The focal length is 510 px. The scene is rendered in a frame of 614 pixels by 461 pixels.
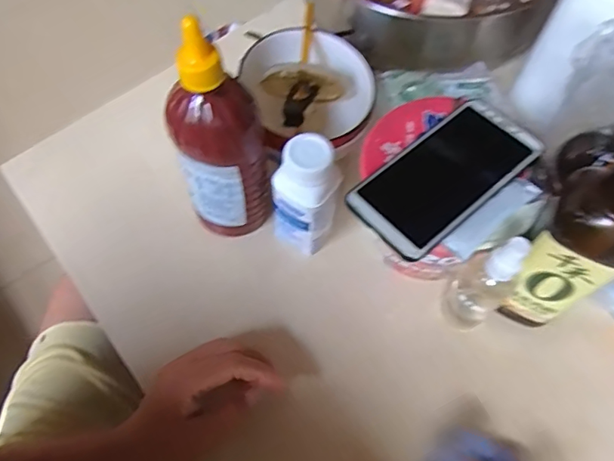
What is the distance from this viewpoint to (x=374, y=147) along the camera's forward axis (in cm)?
43.7

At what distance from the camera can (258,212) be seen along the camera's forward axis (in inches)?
19.37

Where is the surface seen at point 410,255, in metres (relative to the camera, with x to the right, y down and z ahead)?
(0.076, 0.018, 0.382)

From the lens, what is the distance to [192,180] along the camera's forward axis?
0.454 metres

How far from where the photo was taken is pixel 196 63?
346mm

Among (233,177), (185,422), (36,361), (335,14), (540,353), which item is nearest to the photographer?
(185,422)

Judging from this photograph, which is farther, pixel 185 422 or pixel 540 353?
pixel 540 353

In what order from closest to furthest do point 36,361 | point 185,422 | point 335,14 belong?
point 185,422 → point 36,361 → point 335,14

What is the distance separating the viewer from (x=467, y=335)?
47.9cm

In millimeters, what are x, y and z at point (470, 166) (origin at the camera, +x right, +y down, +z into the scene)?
(132, -52, 420)

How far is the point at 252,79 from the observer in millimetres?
526

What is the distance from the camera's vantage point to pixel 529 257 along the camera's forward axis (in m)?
0.384

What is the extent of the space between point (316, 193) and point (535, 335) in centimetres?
24.5

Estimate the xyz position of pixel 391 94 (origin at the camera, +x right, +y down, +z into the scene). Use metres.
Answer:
(0.084, -0.135, 0.513)

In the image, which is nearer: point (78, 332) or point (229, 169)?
point (229, 169)

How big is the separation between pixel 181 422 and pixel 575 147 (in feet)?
1.249

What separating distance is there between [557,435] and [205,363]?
0.971 ft

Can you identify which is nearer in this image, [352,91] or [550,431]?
[550,431]

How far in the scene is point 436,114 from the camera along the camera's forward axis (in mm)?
457

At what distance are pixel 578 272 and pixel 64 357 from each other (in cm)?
49.0

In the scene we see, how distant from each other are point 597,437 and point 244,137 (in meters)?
0.375

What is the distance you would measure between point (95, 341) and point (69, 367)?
3.7 cm

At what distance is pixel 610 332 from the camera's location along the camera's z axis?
48.0 cm
